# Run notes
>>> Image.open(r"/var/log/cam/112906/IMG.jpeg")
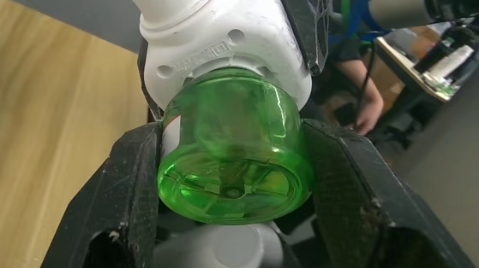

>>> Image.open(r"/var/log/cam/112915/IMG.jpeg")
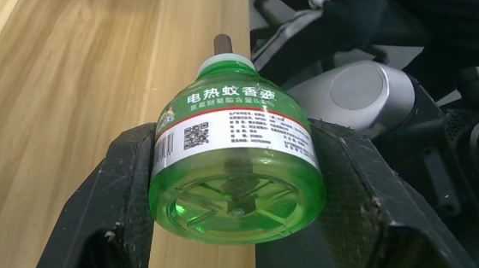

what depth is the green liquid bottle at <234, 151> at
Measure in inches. 3 inches.
